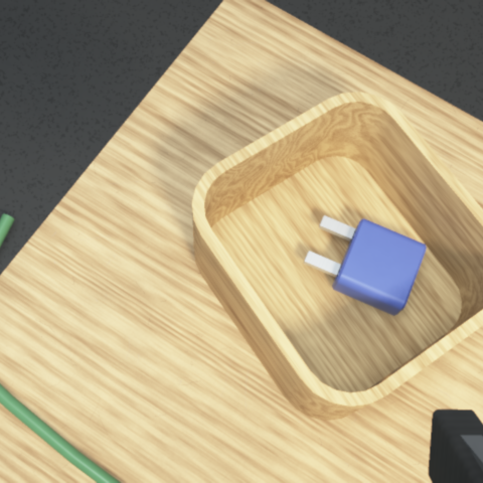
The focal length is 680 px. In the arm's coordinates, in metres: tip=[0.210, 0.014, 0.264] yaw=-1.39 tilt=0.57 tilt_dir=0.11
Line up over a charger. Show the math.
Charger: at (372, 264)
Spot straight below the gripper: (201, 471)
Error right in the picture ≈ 0.083 m
Error up in the picture ≈ 0.101 m
Picture right, in the arm's axes = (cos(yaw), sin(yaw)) = (cos(-1.39), sin(-1.39)) = (0.180, -0.984)
Picture up, in the arm's axes = (-sin(yaw), cos(yaw)) = (0.984, 0.180)
Move = error right × picture right + error up × picture up = 0.083 × (0.180, -0.984) + 0.101 × (0.984, 0.180) = (0.114, -0.063) m
Target = tip + move = (0.210, 0.014) + (0.114, -0.063) = (0.324, -0.049) m
Length of the move = √(0.114² + (-0.063)²) = 0.130 m
Lined up before moving (within 0.02 m)? 0.130 ≥ 0.02, so no
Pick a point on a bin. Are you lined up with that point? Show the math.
Bin: at (345, 185)
Spot straight below the gripper: (201, 471)
Error right in the picture ≈ 0.076 m
Error up in the picture ≈ 0.154 m
Picture right, in the arm's axes = (cos(yaw), sin(yaw)) = (cos(-1.39), sin(-1.39)) = (0.180, -0.984)
Picture up, in the arm's axes = (-sin(yaw), cos(yaw)) = (0.984, 0.180)
Move = error right × picture right + error up × picture up = 0.076 × (0.180, -0.984) + 0.154 × (0.984, 0.180) = (0.165, -0.047) m
Target = tip + move = (0.210, 0.014) + (0.165, -0.047) = (0.375, -0.033) m
Length of the move = √(0.165² + (-0.047)²) = 0.172 m
Lined up (within 0.02 m)? 0.172 ≥ 0.02, so no
